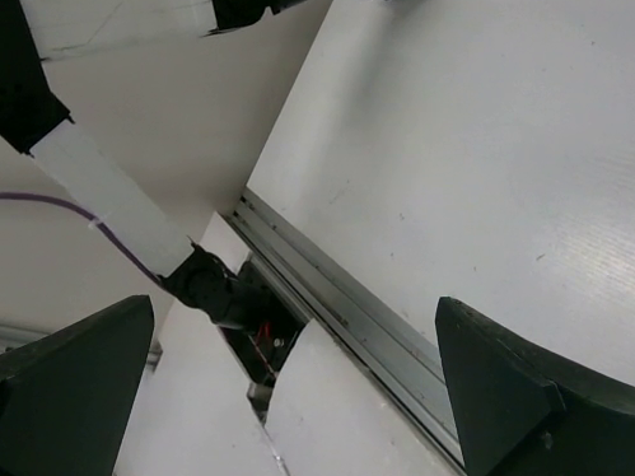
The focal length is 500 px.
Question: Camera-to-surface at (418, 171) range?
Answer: 52 centimeters

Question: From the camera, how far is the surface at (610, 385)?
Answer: 8 centimeters

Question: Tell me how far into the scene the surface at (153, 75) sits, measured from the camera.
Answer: 78 centimeters

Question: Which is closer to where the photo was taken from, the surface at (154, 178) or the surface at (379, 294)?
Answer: The surface at (379, 294)

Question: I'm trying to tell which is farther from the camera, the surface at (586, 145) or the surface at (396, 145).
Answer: The surface at (396, 145)

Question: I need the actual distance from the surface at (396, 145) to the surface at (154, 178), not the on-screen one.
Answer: 46 centimeters

